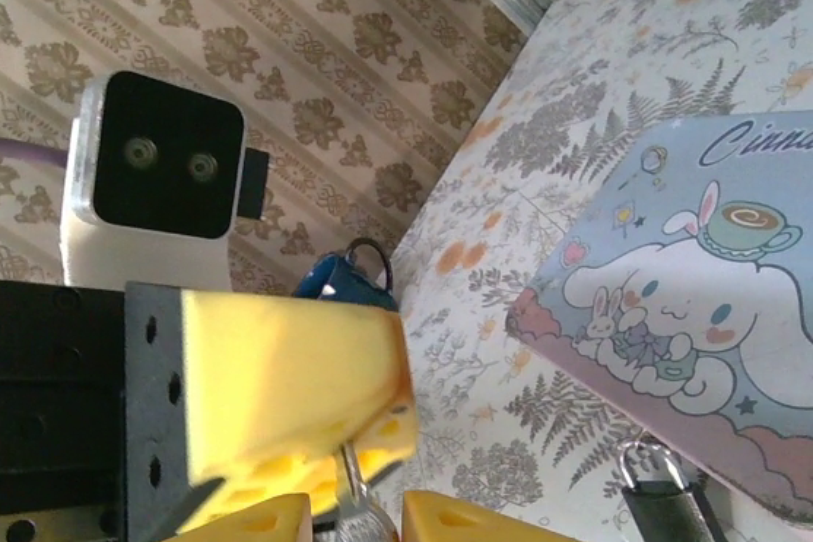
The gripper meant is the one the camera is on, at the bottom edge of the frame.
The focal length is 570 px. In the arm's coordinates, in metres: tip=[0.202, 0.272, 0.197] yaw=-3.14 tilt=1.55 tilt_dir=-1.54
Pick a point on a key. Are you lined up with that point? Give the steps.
Key: pixel (367, 533)
Going straight down, the gripper lands at: (357, 520)
Error right in the picture ≈ -0.002 m
Error up in the picture ≈ 0.001 m
Picture right, in the arm's axes = (cos(yaw), sin(yaw)) = (cos(-3.14), sin(-3.14)) = (-1.000, -0.002)
Picture up, in the arm's axes = (-sin(yaw), cos(yaw)) = (0.002, -1.000)
Move = error right × picture right + error up × picture up = -0.002 × (-1.000, -0.002) + 0.001 × (0.002, -1.000) = (0.002, -0.001) m
New position = tip + move = (0.202, 0.272) + (0.002, -0.001) = (0.204, 0.271) m
Distance to move = √(0.002² + (-0.001)²) = 0.002 m
Lined up (within 0.02 m)? 0.002 < 0.02, so yes
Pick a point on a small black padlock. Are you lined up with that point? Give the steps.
Small black padlock: pixel (672, 512)
Going straight down, the gripper lands at: (357, 520)
Error right in the picture ≈ 0.003 m
Error up in the picture ≈ 0.089 m
Picture right, in the arm's axes = (cos(yaw), sin(yaw)) = (cos(-3.14), sin(-3.14)) = (-1.000, -0.002)
Picture up, in the arm's axes = (-sin(yaw), cos(yaw)) = (0.002, -1.000)
Move = error right × picture right + error up × picture up = 0.003 × (-1.000, -0.002) + 0.089 × (0.002, -1.000) = (-0.003, -0.089) m
New position = tip + move = (0.202, 0.272) + (-0.003, -0.089) = (0.199, 0.183) m
Distance to move = √((-0.003)² + (-0.089)²) = 0.089 m
Lined up (within 0.02 m)? 0.089 ≥ 0.02, so no
